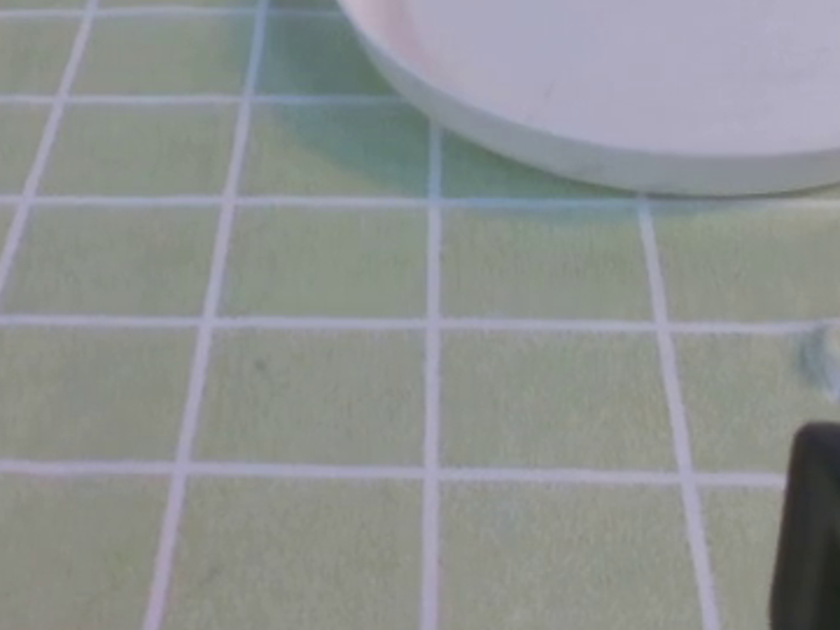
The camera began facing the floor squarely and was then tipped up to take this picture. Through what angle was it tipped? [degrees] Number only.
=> 45
